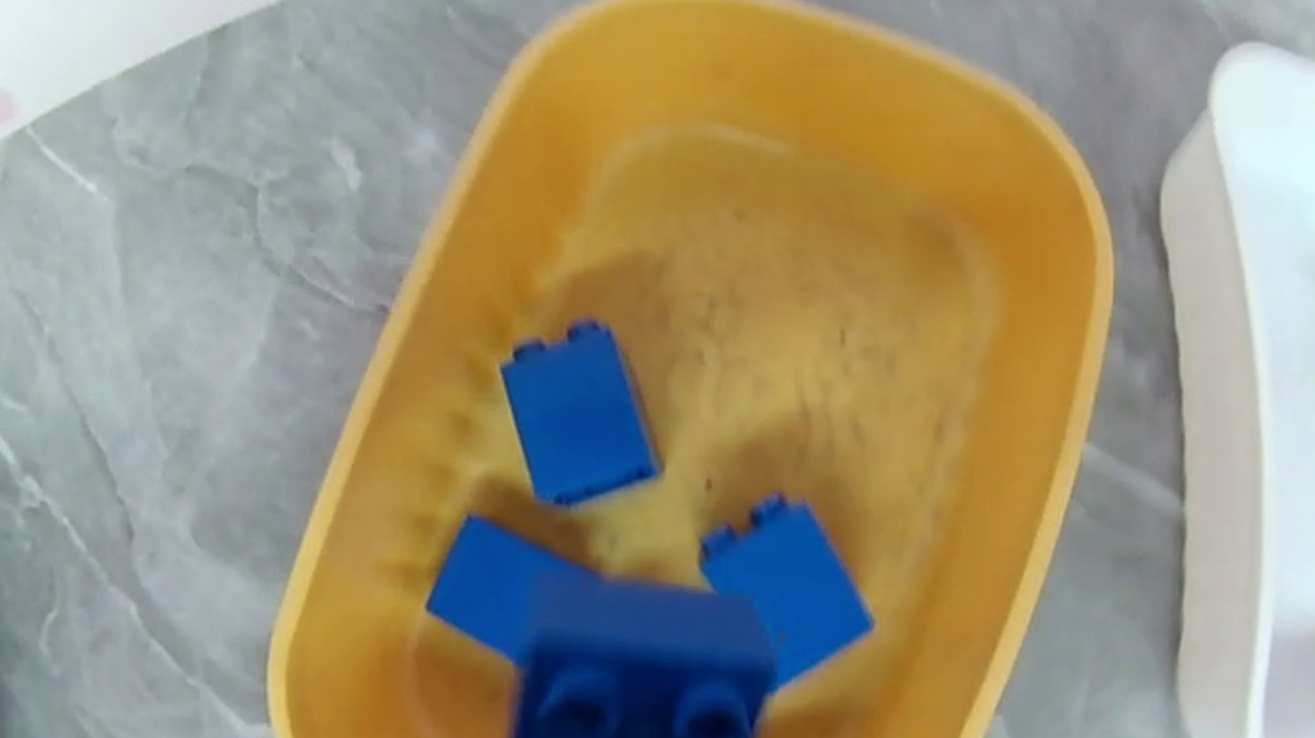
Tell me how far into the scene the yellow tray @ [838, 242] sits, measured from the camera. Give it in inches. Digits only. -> 9.2
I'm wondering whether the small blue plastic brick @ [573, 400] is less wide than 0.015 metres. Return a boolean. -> False
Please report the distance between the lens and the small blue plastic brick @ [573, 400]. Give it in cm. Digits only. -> 21.0
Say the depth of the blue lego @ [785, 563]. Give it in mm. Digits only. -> 196
